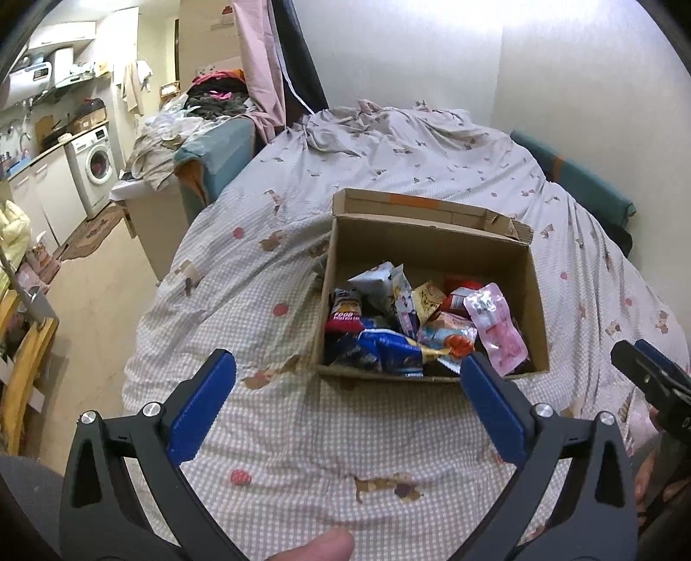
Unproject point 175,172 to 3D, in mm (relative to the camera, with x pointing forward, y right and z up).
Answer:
(389, -316, 192)

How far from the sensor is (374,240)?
351mm

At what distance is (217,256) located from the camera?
419mm

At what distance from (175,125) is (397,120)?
3.065 feet

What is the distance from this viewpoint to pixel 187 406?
2.62 inches

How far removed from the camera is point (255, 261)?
1.426ft

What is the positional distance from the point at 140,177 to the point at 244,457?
801 millimetres

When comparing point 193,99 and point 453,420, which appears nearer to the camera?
point 453,420

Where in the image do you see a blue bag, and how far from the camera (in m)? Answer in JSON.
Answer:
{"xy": [380, 350], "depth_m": 0.232}

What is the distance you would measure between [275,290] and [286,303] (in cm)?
3.2

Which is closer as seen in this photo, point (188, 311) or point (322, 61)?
point (188, 311)

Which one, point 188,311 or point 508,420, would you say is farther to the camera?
point 188,311

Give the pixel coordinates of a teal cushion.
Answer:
[579,181]

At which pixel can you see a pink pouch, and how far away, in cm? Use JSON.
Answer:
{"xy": [497, 332], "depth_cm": 27.8}

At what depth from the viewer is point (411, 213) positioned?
19.08 inches

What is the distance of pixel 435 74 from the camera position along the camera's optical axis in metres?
1.24

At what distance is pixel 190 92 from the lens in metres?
0.68

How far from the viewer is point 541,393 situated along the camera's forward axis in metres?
0.28

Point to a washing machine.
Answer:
(97, 164)

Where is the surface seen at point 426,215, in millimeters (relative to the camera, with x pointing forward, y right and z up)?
(484, 153, 116)

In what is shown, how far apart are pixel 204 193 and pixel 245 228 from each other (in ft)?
0.36

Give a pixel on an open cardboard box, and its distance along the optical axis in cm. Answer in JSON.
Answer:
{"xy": [432, 255], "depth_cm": 36.8}

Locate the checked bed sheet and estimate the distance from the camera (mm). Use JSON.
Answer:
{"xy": [302, 432], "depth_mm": 248}
